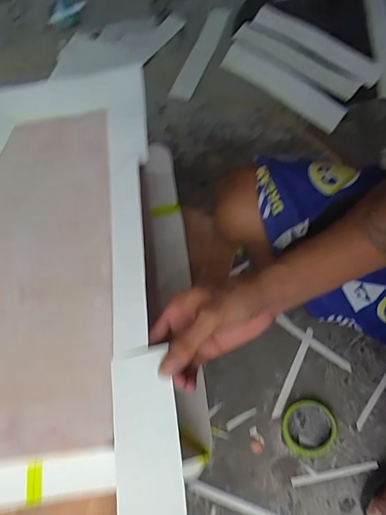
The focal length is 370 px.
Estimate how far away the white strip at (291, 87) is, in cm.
92.5
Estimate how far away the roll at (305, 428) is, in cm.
66.1
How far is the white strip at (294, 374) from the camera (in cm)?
71.3
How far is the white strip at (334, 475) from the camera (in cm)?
64.5
